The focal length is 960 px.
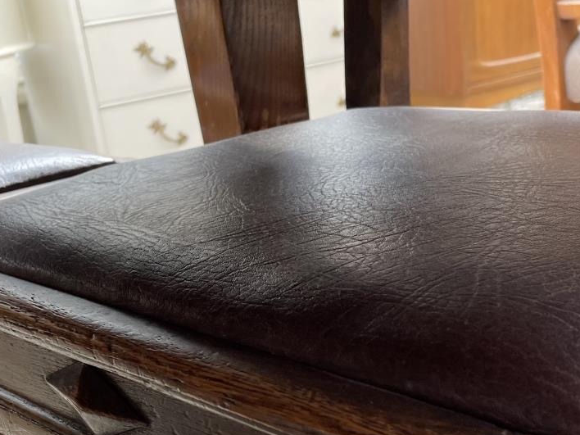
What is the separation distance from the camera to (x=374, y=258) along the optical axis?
0.43m

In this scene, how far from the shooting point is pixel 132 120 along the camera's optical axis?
103 inches

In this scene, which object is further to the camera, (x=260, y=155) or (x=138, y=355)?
(x=260, y=155)

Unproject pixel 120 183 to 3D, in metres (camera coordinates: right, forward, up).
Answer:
(-0.12, 0.66, 0.02)

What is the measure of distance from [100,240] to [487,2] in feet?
10.8

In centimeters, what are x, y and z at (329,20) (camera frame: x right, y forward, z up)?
(12, 292, 59)

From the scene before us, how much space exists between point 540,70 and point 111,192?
3599mm

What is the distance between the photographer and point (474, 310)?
363mm

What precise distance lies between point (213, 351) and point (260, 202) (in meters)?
0.17

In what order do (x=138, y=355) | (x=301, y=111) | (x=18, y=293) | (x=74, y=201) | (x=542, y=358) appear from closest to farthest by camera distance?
(x=542, y=358) < (x=138, y=355) < (x=18, y=293) < (x=74, y=201) < (x=301, y=111)

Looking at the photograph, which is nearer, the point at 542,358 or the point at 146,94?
the point at 542,358

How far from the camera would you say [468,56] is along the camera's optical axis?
141 inches

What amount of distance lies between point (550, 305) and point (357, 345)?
0.24 feet

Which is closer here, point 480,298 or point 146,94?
point 480,298

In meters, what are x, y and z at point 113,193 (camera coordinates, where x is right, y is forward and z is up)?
(-0.11, 0.63, 0.01)

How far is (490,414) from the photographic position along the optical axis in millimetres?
313

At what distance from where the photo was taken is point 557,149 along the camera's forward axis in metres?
0.60

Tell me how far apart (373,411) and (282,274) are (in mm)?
116

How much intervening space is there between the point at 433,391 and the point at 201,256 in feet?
0.59

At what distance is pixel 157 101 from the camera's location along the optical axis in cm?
264

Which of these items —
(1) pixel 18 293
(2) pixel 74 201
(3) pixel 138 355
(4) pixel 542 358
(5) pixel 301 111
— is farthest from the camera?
(5) pixel 301 111

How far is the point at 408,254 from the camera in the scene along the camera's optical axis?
1.41ft

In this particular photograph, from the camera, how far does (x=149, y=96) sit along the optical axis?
2626 millimetres
